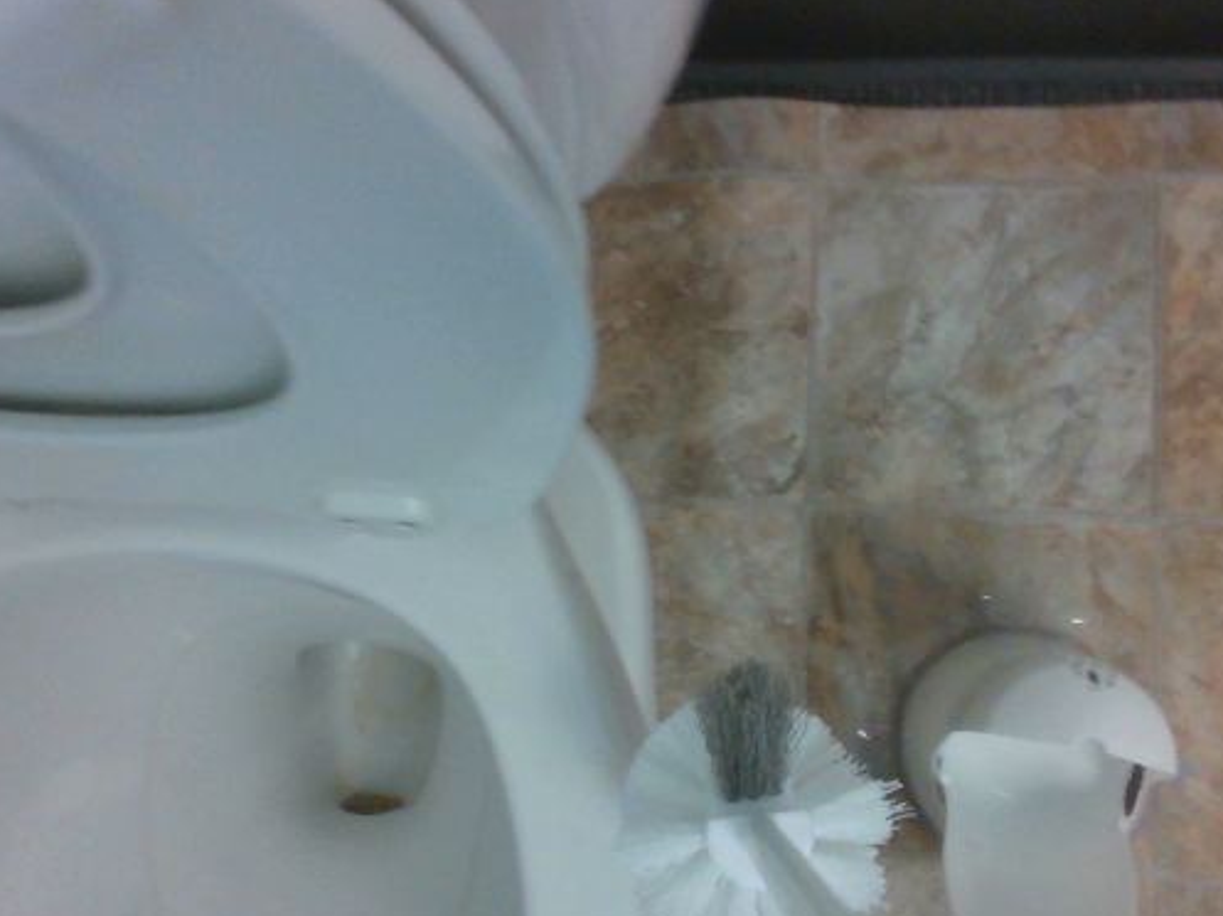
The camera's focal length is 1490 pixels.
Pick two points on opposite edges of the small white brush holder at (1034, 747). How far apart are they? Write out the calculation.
Real span ~ 12.8 cm
Edge pixels: (909, 785), (1127, 836)
Span in the image = sqrt((1127 - 909)**2 + (836 - 785)**2) = 224 px
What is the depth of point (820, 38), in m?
0.898
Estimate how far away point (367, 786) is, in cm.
81.2
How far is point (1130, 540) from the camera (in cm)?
87.1
